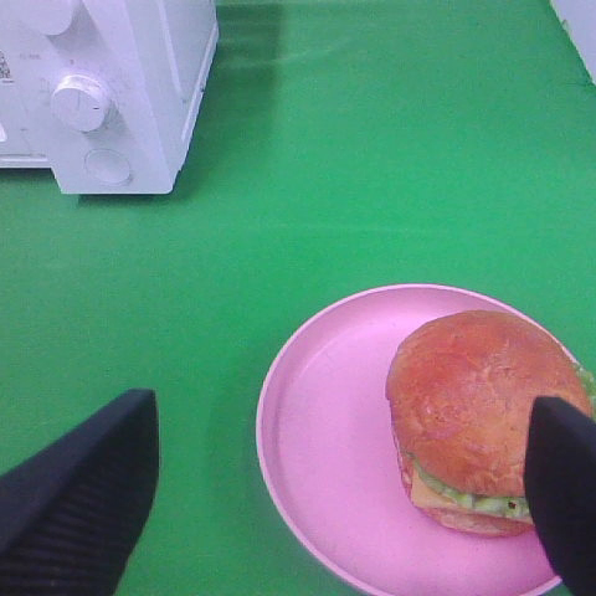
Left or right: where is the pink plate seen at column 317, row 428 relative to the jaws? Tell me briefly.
Left, judging by the image.
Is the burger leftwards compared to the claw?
no
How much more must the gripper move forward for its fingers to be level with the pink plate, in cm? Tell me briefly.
Approx. 22.1 cm.
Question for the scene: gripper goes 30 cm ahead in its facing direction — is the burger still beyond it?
no
